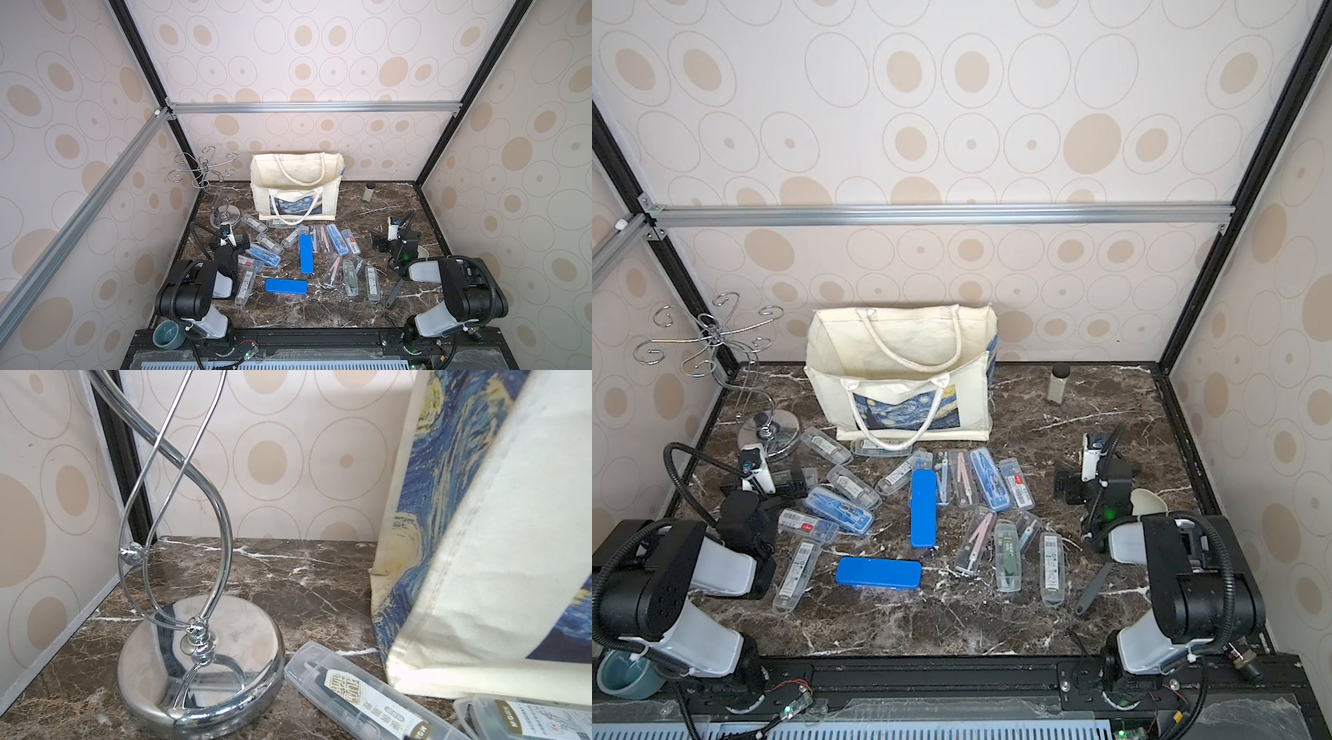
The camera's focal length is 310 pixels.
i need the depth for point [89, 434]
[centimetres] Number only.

39.4

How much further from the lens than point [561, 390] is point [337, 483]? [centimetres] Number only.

33.6

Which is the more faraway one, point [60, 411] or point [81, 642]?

point [60, 411]

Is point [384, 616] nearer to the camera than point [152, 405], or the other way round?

point [384, 616]

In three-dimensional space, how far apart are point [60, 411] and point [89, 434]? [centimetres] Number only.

5.1

